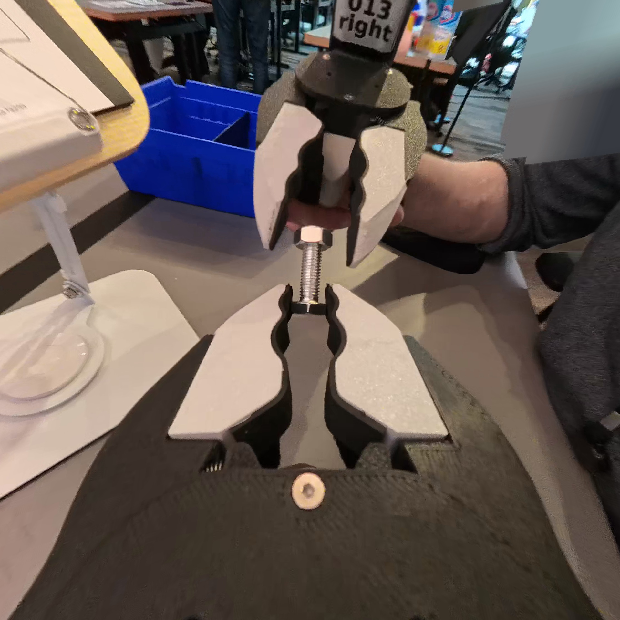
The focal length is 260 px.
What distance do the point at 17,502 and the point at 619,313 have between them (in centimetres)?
48.2

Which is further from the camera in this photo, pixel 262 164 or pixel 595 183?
pixel 595 183

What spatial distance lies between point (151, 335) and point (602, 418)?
40.6cm

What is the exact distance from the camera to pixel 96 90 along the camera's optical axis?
6.50 inches

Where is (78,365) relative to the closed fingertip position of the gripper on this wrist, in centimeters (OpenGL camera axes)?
(-20.1, -5.9, -8.4)

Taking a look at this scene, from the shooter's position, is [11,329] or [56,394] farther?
[11,329]

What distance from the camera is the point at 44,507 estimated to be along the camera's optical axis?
0.581ft

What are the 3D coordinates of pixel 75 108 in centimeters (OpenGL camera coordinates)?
(-12.8, 11.0, -14.2)

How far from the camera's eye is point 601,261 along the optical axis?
24.5 centimetres

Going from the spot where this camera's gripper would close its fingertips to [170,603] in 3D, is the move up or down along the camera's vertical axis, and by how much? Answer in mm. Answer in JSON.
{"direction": "down", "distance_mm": 53}

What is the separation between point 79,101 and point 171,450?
21.3cm

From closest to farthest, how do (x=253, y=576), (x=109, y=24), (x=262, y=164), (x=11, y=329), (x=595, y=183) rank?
(x=253, y=576) → (x=262, y=164) → (x=11, y=329) → (x=595, y=183) → (x=109, y=24)

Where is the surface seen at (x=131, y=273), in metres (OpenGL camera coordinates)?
(-0.208, 0.042, -0.303)

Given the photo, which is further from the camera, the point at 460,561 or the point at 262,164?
the point at 262,164

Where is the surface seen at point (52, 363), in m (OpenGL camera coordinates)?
(-0.222, -0.046, -0.225)

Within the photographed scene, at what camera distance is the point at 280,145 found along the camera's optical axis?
13.7 centimetres

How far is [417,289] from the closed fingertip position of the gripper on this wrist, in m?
0.251

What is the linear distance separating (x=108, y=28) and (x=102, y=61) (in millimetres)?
2409

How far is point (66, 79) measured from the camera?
0.154m

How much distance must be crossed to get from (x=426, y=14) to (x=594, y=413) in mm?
1944

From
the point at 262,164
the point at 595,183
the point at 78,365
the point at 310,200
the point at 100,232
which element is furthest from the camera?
the point at 100,232

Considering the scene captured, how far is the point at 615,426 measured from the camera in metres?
0.201

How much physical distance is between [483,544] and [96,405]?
0.272 meters

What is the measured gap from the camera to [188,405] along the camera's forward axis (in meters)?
0.068

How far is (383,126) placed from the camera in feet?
0.495

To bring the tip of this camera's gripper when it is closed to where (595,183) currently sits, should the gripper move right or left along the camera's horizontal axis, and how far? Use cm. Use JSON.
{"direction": "right", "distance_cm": 31.2}

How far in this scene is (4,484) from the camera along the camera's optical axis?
17.9 cm
